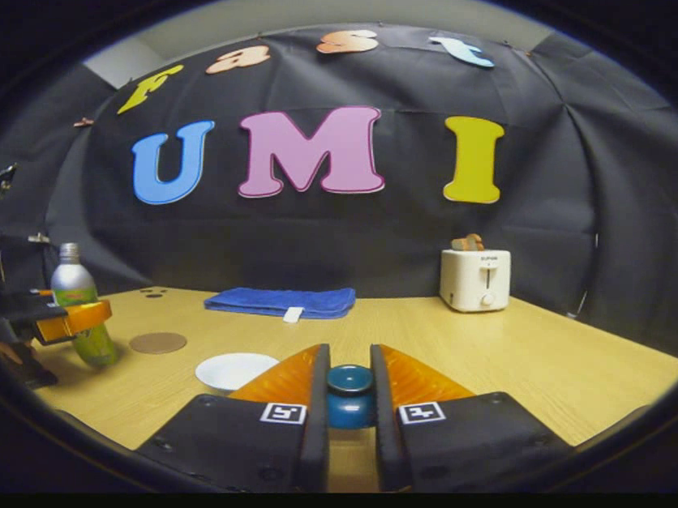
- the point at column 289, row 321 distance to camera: 0.500 meters
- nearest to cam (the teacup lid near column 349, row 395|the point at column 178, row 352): the teacup lid near column 349, row 395
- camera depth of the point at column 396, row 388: 0.091 meters
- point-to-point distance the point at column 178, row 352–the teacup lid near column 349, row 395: 0.332 meters
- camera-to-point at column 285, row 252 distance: 0.674 meters
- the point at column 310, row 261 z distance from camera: 0.676 meters
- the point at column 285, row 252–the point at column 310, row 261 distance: 0.072 meters
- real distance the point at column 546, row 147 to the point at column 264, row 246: 0.857 meters
